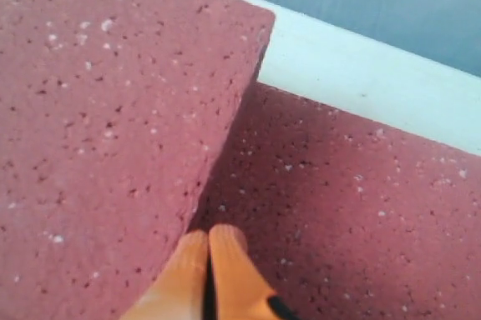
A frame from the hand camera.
Is the top brick at (72, 117) leftwards compared to the claw?
[A] No
[B] Yes
[B]
What's the depth to the top brick at (72, 117)?
[A] 3.1 inches
[B] 4.9 inches
[C] 1.9 inches
[B]
The top brick at (72, 117) relative to the end effector axis, up/down, as seen from the wrist camera?
[A] 1.5 inches up
[B] 1.5 inches down
[A]
